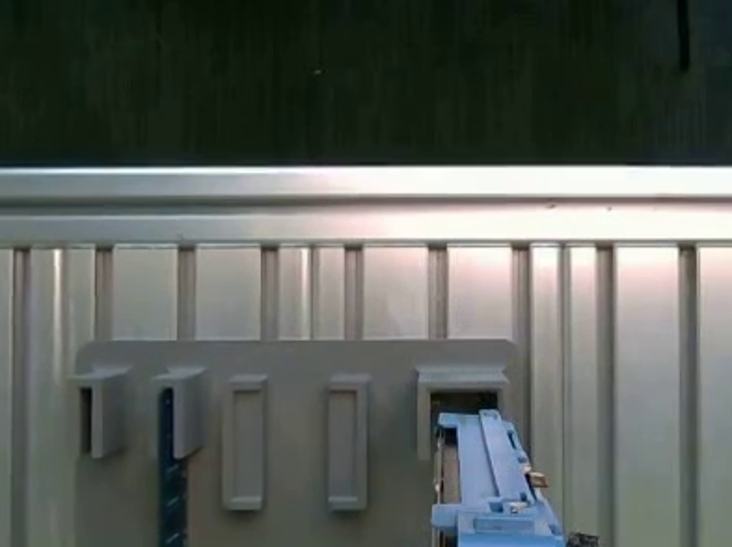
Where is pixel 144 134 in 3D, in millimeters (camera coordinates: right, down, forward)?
(-349, -221, 1216)

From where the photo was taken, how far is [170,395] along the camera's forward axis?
331 mm

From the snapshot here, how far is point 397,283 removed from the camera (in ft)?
1.146

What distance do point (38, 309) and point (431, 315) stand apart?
0.186 metres

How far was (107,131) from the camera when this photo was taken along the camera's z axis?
4.009 ft

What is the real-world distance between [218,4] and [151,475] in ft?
3.330

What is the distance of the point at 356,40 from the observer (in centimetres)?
118.2

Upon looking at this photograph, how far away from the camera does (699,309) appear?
1.097 feet

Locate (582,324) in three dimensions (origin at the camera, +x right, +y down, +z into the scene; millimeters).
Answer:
(102, 24, 340)

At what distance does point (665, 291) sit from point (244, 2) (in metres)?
1.029

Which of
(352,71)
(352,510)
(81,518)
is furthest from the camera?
(352,71)

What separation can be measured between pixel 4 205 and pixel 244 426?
0.157 m

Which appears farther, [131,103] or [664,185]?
[131,103]

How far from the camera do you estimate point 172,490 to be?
333 mm

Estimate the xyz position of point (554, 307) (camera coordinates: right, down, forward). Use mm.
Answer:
(89, 16, 342)

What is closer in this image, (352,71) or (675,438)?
(675,438)

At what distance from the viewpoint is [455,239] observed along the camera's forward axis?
34.7 centimetres

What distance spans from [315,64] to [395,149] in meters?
0.188

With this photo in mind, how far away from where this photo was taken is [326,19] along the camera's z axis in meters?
1.188

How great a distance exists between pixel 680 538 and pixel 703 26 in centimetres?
102.3

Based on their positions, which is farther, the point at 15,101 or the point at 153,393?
the point at 15,101

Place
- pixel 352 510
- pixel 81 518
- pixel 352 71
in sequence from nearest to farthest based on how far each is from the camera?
pixel 352 510
pixel 81 518
pixel 352 71

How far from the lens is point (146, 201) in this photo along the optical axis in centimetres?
36.1
